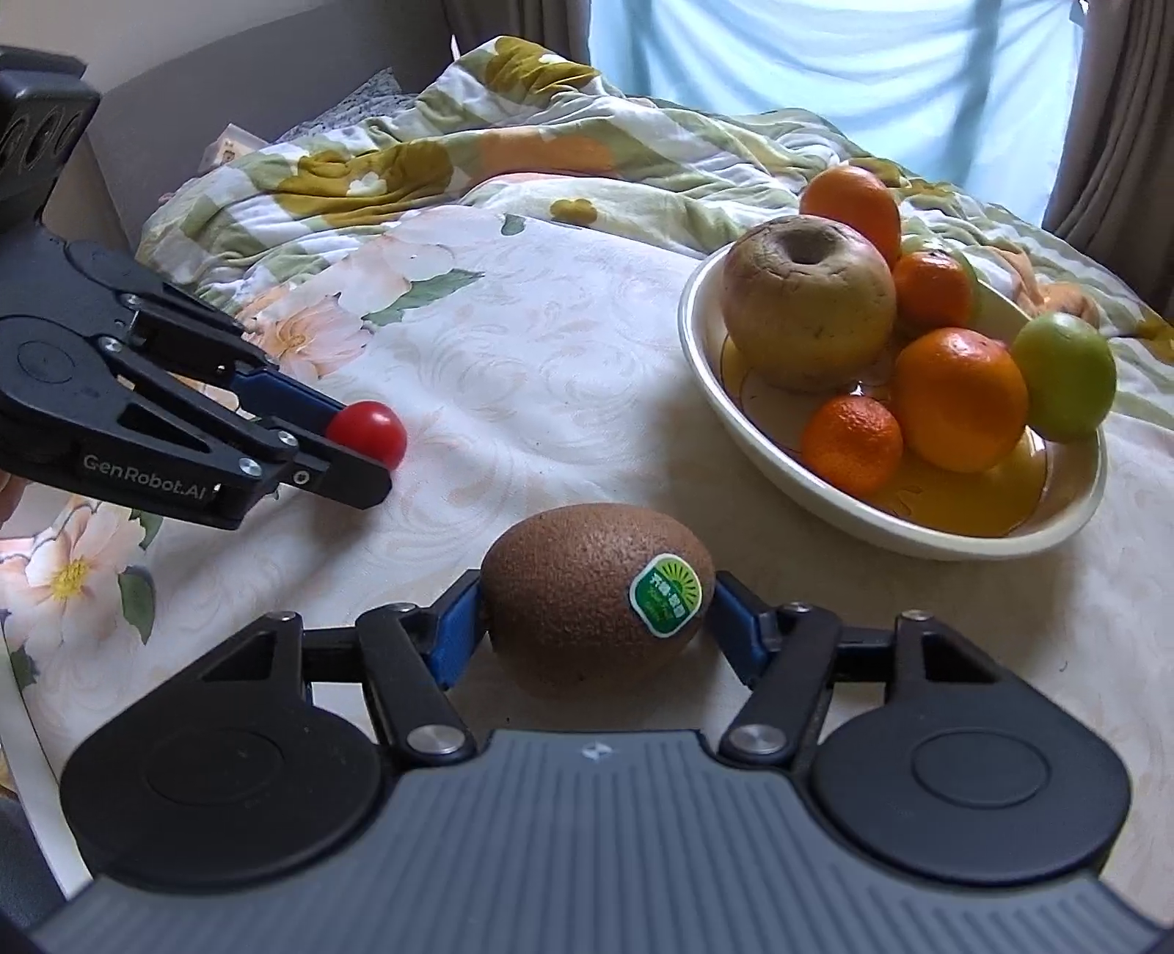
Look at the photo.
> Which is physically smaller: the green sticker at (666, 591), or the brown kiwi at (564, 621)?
the green sticker
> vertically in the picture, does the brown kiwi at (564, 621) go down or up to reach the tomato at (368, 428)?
up
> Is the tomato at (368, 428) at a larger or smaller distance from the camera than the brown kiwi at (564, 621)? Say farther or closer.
farther
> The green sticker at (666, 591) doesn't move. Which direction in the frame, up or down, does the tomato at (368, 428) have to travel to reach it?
down
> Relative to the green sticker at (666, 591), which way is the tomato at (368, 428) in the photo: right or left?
left
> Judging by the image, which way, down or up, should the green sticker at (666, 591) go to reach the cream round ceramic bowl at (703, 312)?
up
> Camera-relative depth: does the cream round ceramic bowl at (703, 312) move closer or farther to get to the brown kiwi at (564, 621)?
closer
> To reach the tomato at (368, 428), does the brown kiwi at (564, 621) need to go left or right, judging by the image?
left
